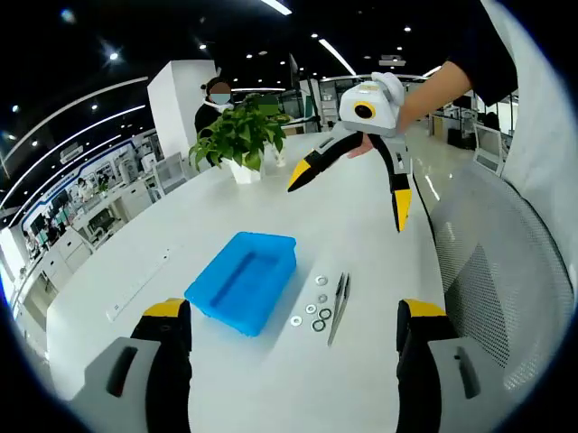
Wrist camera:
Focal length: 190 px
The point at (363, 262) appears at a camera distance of 30.0 cm.
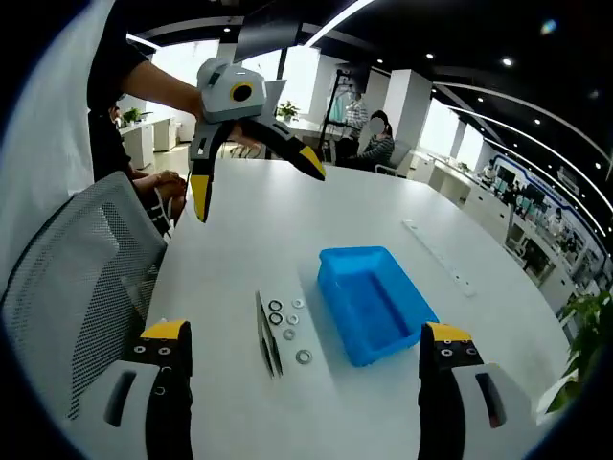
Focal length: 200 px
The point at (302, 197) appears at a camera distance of 53.7 cm.
